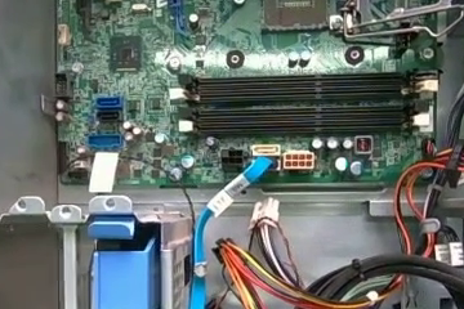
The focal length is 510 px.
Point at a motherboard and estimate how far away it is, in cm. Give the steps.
Location: (226, 37)
Edges: (57, 46), (439, 49)
Size in the image = sqrt((439 - 57)^2 + (49 - 46)^2) = 382 px
Real size: about 24.7 cm
Distance = focal length * real size / size in the image = 510 * 24.7 / 382 = 33.0 cm
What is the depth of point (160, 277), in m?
0.212
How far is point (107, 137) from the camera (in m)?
0.340
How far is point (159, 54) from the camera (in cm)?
33.7
